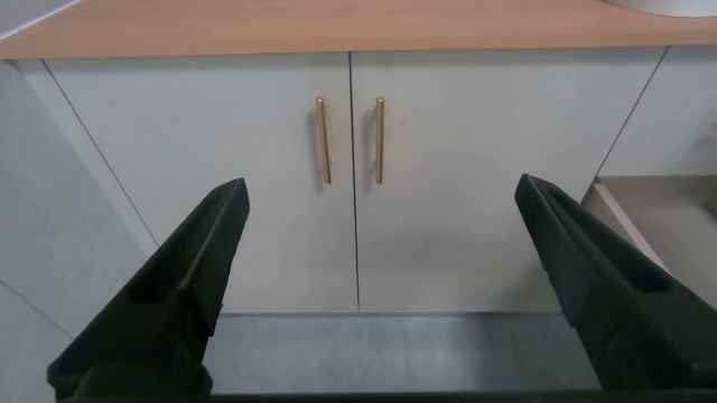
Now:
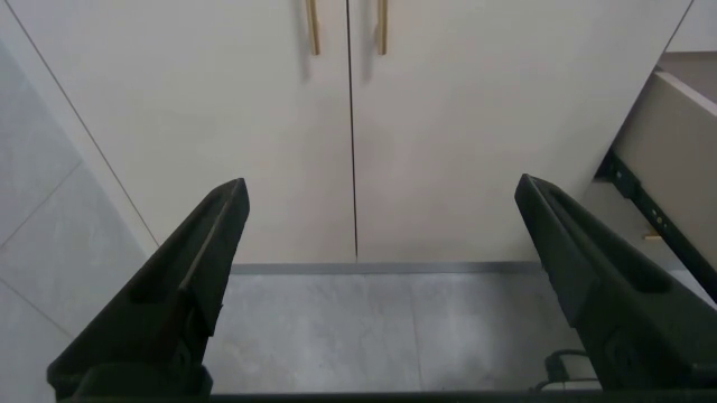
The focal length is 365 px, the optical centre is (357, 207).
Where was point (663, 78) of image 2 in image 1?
[598, 191]
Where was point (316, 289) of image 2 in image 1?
[323, 330]
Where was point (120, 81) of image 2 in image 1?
[174, 194]
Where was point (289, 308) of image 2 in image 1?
[300, 347]
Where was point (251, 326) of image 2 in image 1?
[268, 364]
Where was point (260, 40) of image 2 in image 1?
[285, 170]
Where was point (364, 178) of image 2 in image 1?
[365, 255]
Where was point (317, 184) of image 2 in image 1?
[326, 258]
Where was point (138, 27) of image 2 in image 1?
[192, 162]
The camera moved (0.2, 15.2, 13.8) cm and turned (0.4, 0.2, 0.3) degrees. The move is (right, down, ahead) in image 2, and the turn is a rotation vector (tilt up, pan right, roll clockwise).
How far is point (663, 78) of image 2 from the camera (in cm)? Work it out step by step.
In image 1: (598, 191)
Lens distortion: too large to triangulate
Depth by eye ≈ 48.4 cm
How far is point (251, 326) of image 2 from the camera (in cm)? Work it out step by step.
In image 1: (268, 364)
Lens distortion: small
Corrected for the turn = (268, 364) rotated by (-0.4, -0.2, -0.3) degrees = (267, 368)
Shift in y = 368 − 326 = 42 px
Pixels from centre = 368 − 207 = 161 px
Depth = (focal length × move down − pixels from centre × move ahead) / shift = (365 × 15.2 − 161 × 13.8) / 42 = (5548 − 2221.8) / 42 = 3326.2 / 42 = 79.2 cm
